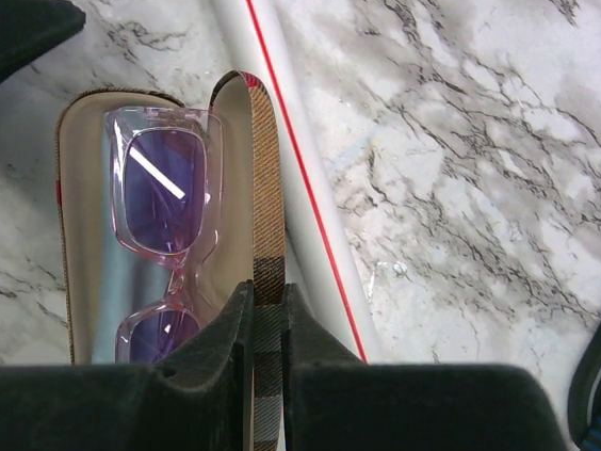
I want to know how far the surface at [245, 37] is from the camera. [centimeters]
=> The surface at [245, 37] sits about 17.8 centimeters away.
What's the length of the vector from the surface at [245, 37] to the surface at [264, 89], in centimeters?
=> That's roughly 5.1 centimeters.
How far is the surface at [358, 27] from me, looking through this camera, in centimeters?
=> About 21.2 centimeters from the camera.
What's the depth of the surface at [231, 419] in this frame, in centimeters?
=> 7.3 centimeters from the camera.
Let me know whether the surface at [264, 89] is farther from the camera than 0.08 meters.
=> Yes
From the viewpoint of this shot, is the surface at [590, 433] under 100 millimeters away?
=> No
